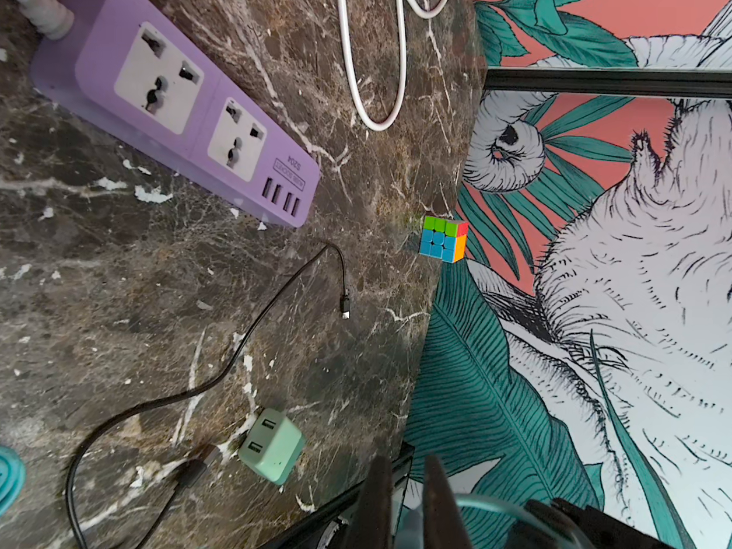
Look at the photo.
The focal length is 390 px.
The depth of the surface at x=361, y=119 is 15.3 in.
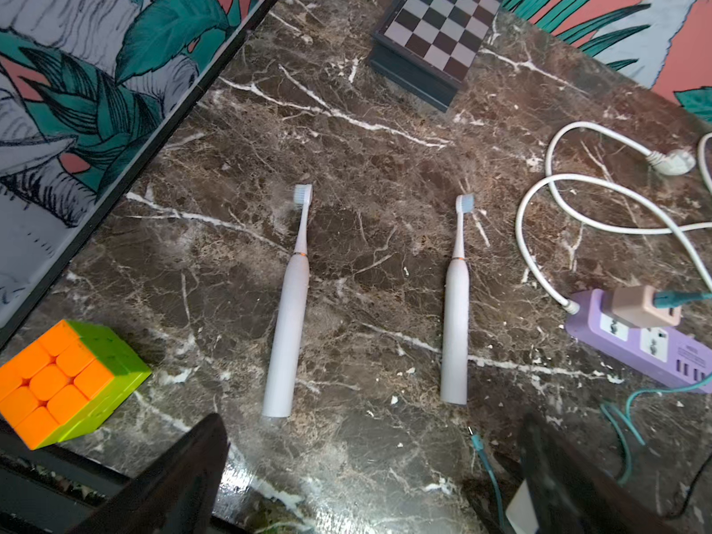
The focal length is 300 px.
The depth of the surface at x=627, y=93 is 17.9 in.
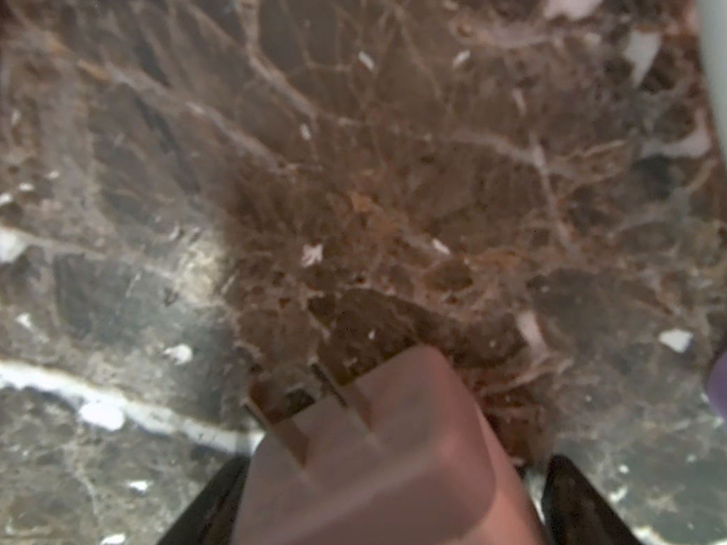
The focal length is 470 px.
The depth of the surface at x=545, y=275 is 3.3 in.
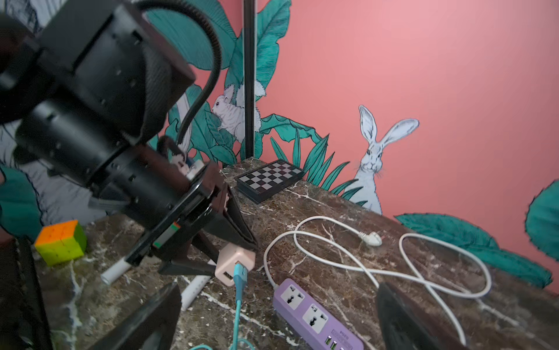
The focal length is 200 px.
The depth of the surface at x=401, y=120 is 21.9 in.
